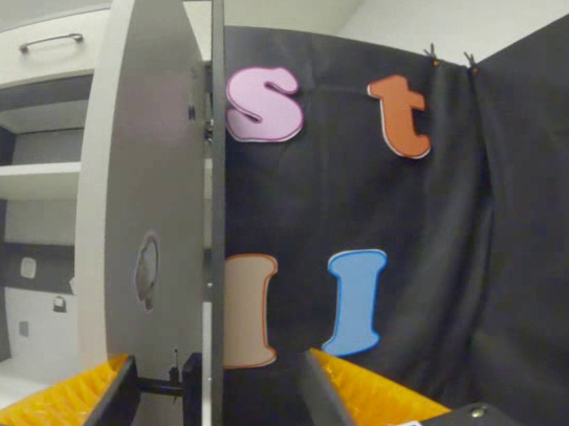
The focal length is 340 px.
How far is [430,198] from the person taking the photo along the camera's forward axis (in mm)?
814

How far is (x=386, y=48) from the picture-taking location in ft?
2.896

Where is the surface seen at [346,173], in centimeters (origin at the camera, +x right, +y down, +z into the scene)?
(14.7, -10.4, 77.3)

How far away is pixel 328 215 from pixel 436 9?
1170 millimetres

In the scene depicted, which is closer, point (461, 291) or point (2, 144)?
point (2, 144)

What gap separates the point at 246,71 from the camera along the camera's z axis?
2.534ft

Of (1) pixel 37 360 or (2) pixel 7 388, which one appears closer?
(2) pixel 7 388

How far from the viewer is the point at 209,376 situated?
0.333m

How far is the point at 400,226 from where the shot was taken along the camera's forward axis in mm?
788

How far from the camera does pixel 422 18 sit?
1.159 m

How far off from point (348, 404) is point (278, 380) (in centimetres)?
68.7

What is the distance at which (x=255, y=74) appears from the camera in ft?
2.541

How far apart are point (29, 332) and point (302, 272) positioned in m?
0.652

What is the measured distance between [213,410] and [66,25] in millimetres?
664

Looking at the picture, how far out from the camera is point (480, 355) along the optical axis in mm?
730

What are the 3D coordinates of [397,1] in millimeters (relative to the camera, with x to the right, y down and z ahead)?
(639, -1175, 1307)

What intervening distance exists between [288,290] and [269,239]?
135mm

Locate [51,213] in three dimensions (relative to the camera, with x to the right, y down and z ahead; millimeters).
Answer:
(-501, -2, 601)

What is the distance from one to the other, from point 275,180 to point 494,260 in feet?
2.105

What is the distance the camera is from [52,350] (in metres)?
0.563

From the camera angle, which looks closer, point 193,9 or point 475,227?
point 193,9

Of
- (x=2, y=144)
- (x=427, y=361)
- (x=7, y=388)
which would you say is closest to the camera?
(x=7, y=388)

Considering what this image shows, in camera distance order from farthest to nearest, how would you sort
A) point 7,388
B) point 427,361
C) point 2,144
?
point 427,361, point 2,144, point 7,388
